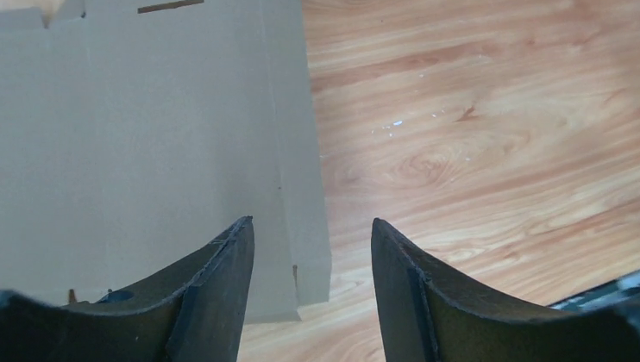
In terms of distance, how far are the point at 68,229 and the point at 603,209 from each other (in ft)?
1.659

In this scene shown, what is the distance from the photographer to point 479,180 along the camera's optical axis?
36.4 cm

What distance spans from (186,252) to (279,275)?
79 mm

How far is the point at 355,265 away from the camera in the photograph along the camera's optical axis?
1.094 ft

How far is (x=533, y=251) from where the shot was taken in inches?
14.56

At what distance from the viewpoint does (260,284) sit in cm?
31.3

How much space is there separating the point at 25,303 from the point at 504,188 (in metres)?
0.394

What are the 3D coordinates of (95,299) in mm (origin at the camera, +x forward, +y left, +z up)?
(290, 178, -94)

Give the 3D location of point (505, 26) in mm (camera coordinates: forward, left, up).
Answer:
(382, -190, 159)

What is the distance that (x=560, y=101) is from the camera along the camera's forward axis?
1.274 feet

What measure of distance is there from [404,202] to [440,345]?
28.4 centimetres

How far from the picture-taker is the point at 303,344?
1.048ft

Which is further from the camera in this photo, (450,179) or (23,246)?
(450,179)

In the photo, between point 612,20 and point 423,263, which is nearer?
point 423,263

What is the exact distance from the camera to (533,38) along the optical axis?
387mm

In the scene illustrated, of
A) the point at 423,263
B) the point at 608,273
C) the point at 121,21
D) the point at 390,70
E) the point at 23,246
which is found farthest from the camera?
the point at 608,273

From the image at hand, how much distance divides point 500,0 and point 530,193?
200 mm

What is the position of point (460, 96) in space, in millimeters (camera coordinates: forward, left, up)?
(366, -137, 82)

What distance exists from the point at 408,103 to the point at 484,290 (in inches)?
11.48

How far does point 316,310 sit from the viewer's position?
0.324m

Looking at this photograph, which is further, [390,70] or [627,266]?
[627,266]

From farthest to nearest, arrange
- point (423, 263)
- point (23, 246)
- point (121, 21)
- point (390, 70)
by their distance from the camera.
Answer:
point (390, 70) > point (121, 21) > point (23, 246) > point (423, 263)

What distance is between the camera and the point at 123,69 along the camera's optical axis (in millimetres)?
305
